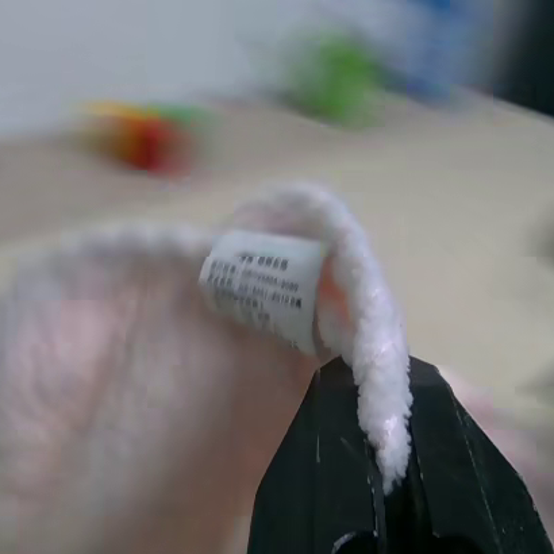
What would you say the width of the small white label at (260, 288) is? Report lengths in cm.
1.8 centimetres
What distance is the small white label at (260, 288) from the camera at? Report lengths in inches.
3.8 inches
